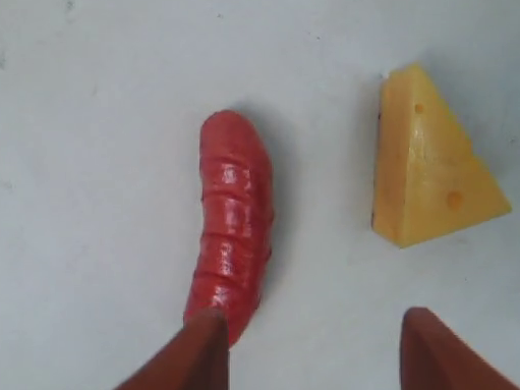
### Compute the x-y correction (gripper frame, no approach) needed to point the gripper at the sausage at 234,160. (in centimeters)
2.8 cm to the left; 2.7 cm up

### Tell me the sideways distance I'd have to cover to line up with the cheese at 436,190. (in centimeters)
4.7 cm to the right

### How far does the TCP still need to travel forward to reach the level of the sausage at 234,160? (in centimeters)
7.3 cm

